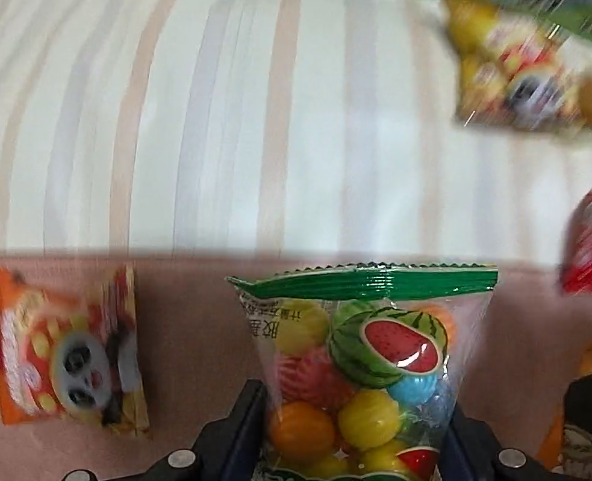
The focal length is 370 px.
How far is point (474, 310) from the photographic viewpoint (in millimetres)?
84

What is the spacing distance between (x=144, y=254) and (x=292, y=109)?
10.4 centimetres

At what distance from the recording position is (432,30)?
0.20 meters

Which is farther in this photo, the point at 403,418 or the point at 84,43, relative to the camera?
the point at 84,43

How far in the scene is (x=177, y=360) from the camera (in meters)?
0.16

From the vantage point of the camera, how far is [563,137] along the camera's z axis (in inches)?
7.24

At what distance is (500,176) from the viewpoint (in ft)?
0.60

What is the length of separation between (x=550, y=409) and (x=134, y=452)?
0.746ft

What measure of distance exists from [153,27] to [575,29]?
0.978 feet

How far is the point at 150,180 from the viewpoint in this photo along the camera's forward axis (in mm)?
178

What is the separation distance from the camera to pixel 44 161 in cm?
17.4

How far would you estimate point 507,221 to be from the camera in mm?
177

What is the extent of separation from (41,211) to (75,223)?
2.6cm

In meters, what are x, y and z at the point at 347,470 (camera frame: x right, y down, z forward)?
(0.011, 0.055, 0.076)

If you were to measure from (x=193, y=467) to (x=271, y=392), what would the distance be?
29 millimetres

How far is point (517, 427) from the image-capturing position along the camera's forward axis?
6.00 inches

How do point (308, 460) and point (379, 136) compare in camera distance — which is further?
point (379, 136)

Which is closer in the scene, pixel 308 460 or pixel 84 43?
pixel 308 460

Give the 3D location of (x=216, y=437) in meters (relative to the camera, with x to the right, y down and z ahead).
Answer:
(-0.020, 0.045, 0.077)

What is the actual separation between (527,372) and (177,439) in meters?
0.18

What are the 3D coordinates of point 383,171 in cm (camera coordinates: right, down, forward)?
(4.3, -3.5, 18.2)
